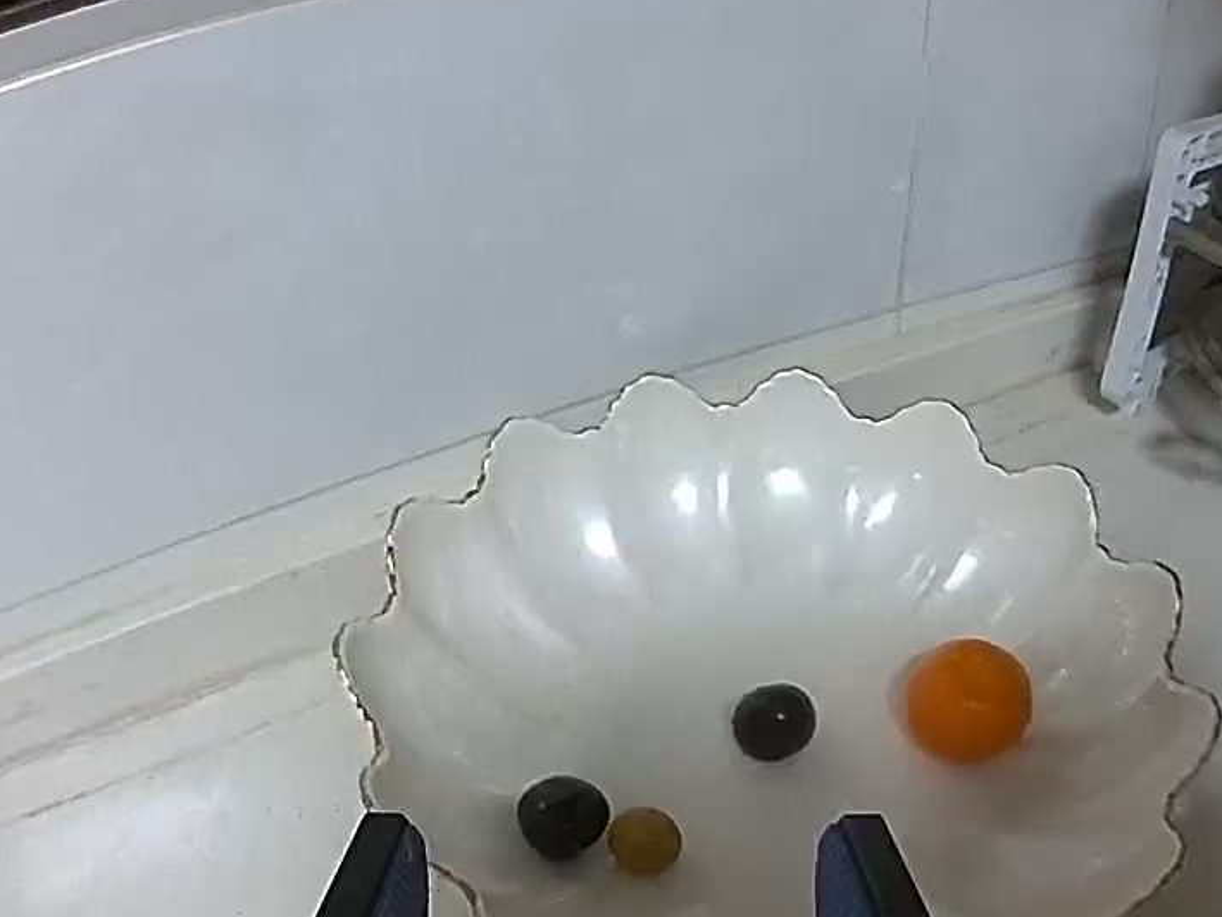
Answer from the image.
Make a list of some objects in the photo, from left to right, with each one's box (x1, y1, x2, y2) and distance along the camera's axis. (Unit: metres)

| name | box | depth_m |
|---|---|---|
| blueberry | [517, 776, 612, 862] | 0.328 |
| blueberry | [731, 683, 817, 762] | 0.356 |
| orange fruit | [903, 638, 1032, 765] | 0.348 |

